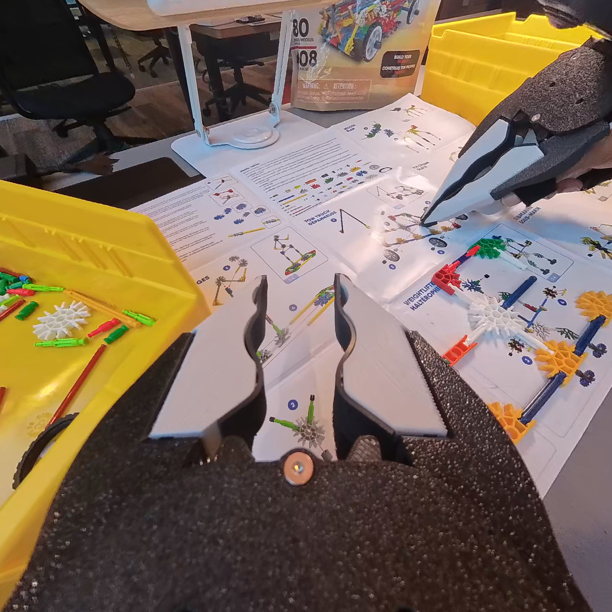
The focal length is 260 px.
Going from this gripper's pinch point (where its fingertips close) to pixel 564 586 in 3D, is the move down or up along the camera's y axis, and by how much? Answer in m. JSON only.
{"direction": "down", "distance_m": 0.060}

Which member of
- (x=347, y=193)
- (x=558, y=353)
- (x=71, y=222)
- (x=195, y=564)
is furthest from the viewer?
(x=347, y=193)

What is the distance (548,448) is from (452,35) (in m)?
0.566

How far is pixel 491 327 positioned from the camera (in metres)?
0.201

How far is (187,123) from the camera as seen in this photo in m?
2.245

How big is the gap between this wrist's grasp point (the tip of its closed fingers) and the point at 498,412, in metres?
0.149

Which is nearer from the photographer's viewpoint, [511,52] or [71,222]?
[71,222]

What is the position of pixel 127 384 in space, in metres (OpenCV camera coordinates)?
(-0.093, 0.041, 0.134)

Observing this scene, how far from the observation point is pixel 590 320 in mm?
208

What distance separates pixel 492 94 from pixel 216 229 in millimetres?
462

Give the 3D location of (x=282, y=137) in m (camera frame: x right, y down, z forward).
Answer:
(-0.039, -0.274, 0.417)

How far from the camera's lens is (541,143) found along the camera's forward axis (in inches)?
8.09

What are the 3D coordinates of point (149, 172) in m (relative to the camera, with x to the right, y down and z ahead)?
(-0.222, -0.189, 0.364)

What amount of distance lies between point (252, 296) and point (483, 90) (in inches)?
20.77

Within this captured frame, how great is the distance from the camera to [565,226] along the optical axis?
0.277 m

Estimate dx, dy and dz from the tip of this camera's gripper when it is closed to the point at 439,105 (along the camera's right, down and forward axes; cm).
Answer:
(24.3, -35.0, 31.5)

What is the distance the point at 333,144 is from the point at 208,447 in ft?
1.437

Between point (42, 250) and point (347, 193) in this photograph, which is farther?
point (347, 193)

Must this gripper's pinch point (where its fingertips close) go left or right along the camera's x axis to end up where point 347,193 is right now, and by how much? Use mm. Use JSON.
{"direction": "right", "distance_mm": 52}

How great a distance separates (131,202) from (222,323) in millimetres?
318

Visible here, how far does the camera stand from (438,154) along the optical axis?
372mm

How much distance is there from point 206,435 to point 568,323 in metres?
0.279

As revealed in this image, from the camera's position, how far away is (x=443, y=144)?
389mm

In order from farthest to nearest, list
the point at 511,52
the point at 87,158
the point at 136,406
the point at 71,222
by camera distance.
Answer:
the point at 87,158 > the point at 511,52 > the point at 71,222 > the point at 136,406

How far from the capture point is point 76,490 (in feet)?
0.170

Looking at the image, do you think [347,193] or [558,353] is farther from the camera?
[347,193]

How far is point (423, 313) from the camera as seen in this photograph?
8.55 inches
